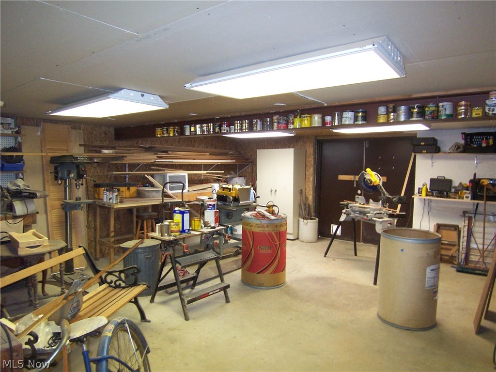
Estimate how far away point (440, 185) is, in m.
5.064
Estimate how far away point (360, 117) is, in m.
3.147
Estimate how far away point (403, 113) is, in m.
2.775
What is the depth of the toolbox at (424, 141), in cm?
522.1
